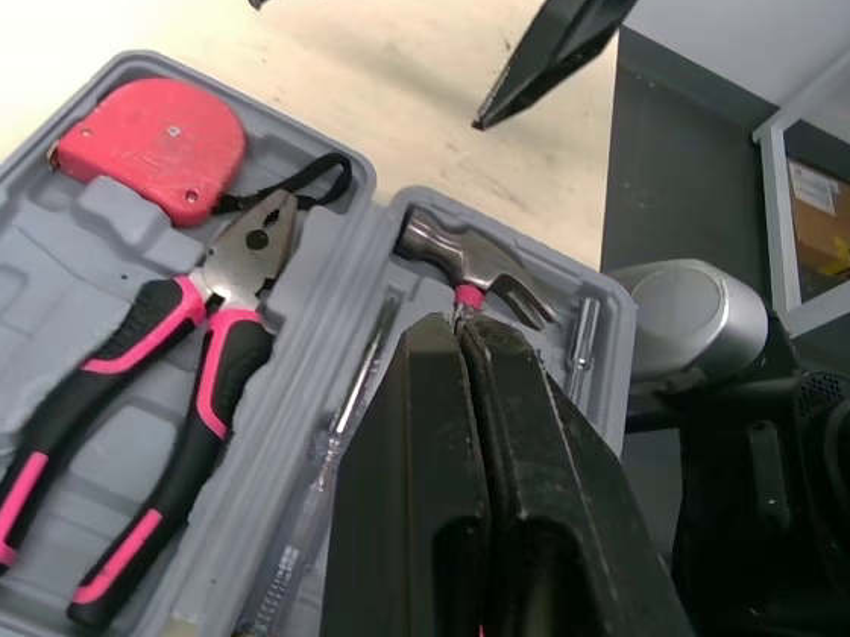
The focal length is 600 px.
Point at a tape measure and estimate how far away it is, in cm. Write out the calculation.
Location: (151, 147)
Opposite edges: (91, 111), (233, 177)
Span in pixels = √((233 − 91)² + (177 − 111)²) = 157 px
True span ≈ 5.7 cm
Distance from the camera = focal length × true span ÷ span in pixels = 600 × 5.7 ÷ 157 = 21.8 cm
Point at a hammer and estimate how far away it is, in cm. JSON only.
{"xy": [468, 255], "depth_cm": 24.8}
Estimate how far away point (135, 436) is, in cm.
18.1
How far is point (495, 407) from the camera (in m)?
0.067
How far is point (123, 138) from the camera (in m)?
0.218
